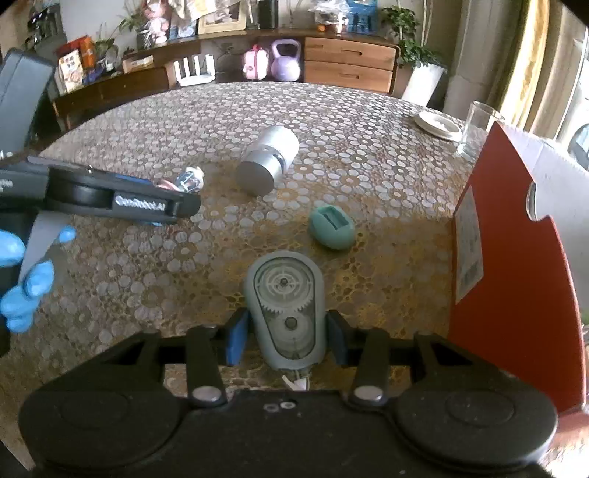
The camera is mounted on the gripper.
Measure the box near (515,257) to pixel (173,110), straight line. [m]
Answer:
I'd say 0.493 meters.
